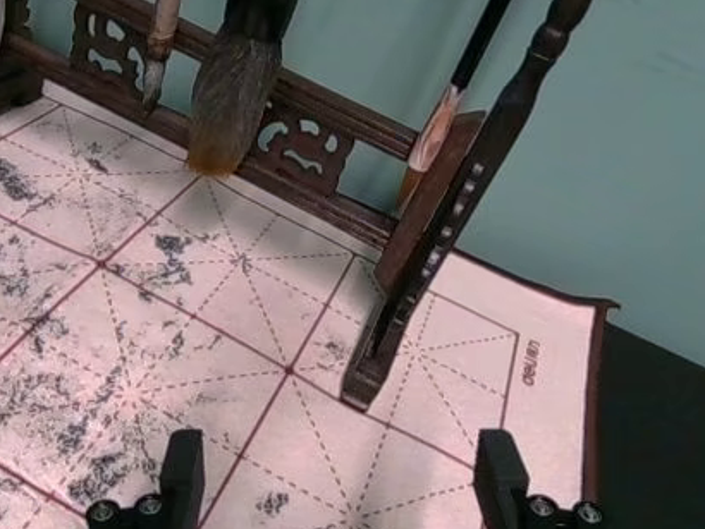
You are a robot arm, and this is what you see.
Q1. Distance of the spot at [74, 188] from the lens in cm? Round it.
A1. 34

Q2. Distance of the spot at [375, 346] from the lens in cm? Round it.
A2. 30

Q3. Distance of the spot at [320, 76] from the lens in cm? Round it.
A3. 39

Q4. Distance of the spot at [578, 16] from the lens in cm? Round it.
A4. 23

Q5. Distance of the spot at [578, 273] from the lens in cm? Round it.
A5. 42

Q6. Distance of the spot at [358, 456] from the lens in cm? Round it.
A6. 28

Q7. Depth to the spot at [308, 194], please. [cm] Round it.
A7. 31

